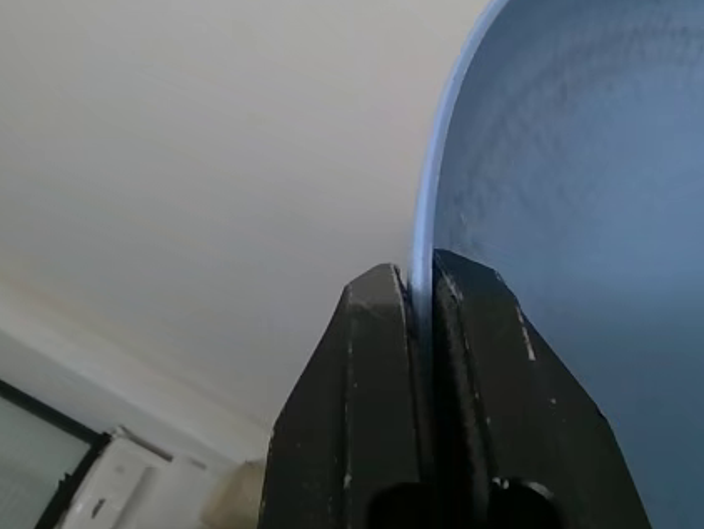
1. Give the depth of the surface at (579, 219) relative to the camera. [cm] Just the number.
13.3
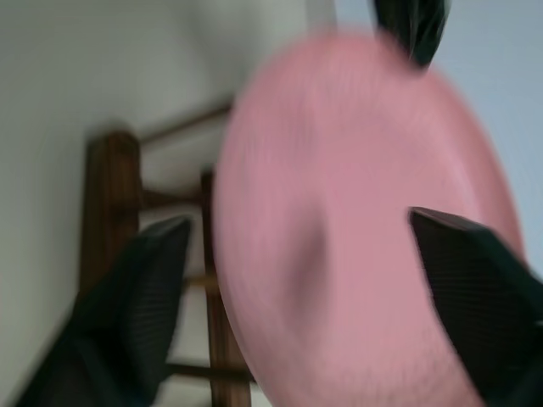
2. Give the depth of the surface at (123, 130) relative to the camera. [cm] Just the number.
19.2
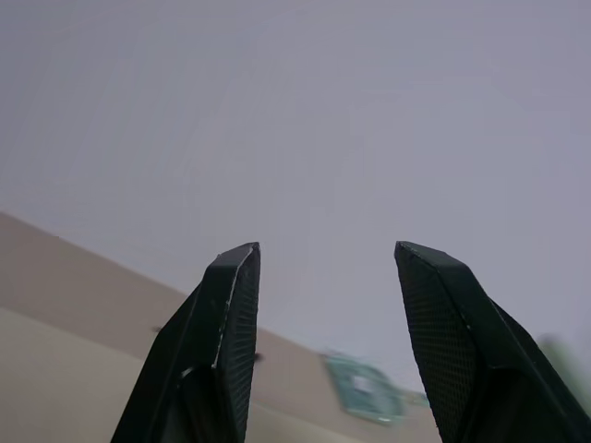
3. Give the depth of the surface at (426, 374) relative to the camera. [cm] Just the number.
8.0
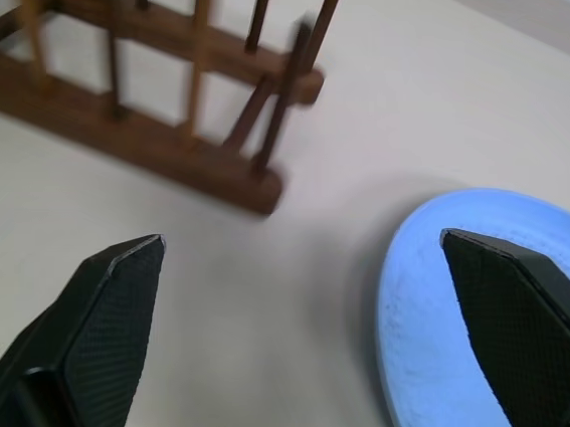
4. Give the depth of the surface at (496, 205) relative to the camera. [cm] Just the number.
23.7
